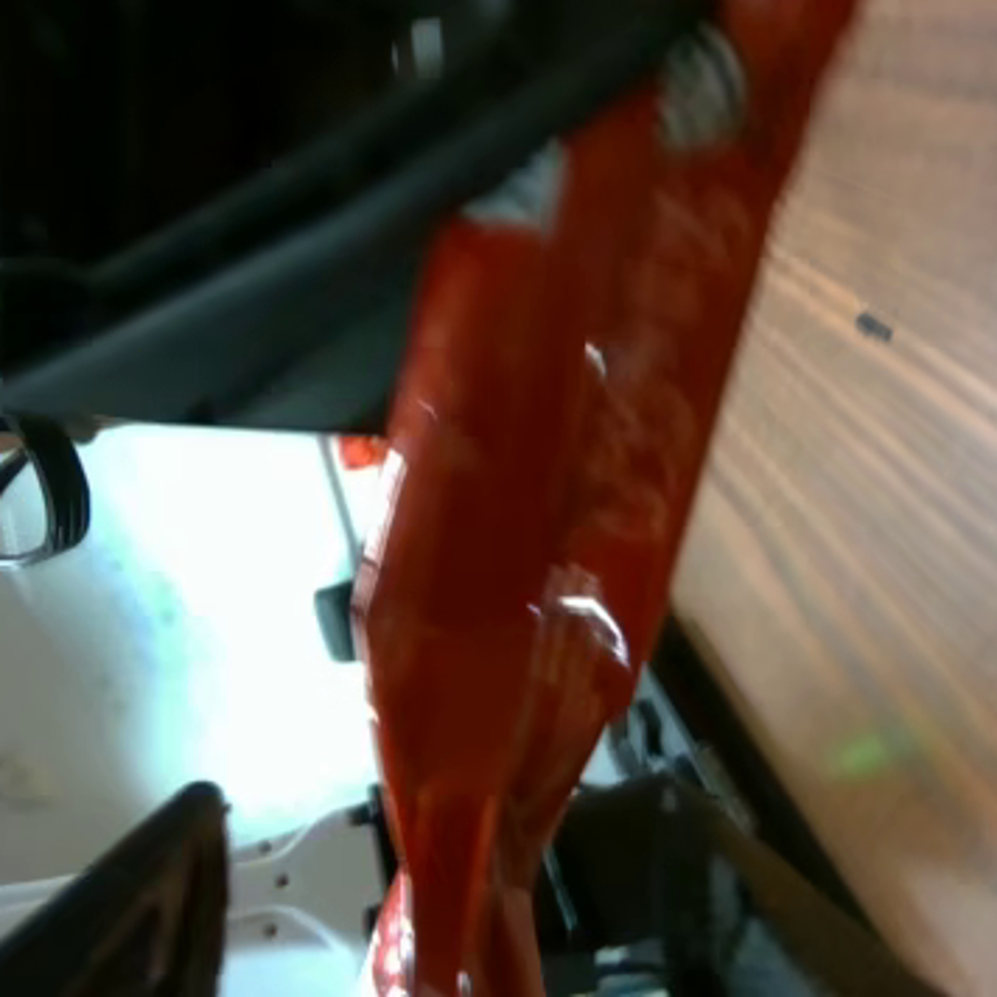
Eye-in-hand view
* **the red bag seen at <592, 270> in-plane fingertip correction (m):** 0.012 to the right / 0.057 up
